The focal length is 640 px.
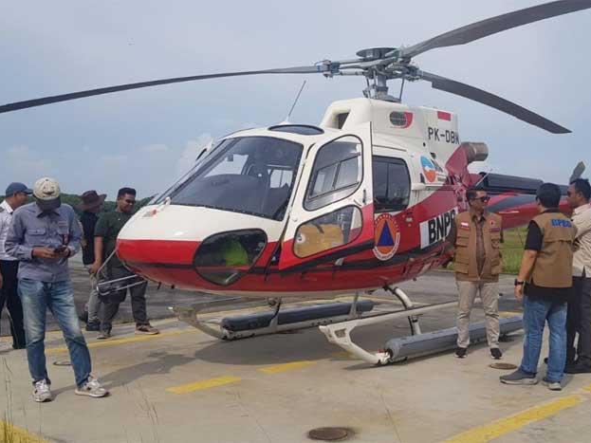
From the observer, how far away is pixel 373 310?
11101 millimetres

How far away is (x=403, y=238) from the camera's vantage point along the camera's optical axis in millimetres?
7148

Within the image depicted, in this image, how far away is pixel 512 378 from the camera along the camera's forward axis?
6.02 metres

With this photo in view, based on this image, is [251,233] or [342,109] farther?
[342,109]

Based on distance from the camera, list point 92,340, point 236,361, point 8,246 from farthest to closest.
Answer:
point 92,340 → point 236,361 → point 8,246

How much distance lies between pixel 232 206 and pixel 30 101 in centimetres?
237

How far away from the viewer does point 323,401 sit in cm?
551

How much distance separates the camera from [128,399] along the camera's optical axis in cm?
554

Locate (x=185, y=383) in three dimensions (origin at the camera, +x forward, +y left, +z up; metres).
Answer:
(6.12, 1.05, -1.55)

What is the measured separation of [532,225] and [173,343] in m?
4.62

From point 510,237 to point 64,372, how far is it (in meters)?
39.6

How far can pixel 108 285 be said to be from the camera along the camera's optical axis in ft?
22.7

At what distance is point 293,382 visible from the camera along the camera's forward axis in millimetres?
6145

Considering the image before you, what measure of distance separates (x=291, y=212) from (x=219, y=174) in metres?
0.86

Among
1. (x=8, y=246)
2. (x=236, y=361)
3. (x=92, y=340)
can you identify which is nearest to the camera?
(x=8, y=246)

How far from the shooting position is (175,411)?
5.21 metres

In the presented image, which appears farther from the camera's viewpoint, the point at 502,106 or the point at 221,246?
the point at 502,106

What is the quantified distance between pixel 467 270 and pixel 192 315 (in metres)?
3.13

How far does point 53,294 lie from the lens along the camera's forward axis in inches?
220

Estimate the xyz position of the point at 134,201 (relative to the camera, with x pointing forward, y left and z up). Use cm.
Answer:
(875, 220, 27)

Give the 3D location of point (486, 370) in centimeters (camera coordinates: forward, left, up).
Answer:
(660, -197, -154)

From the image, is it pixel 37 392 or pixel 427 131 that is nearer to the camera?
pixel 37 392

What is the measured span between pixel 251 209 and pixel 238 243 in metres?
0.38
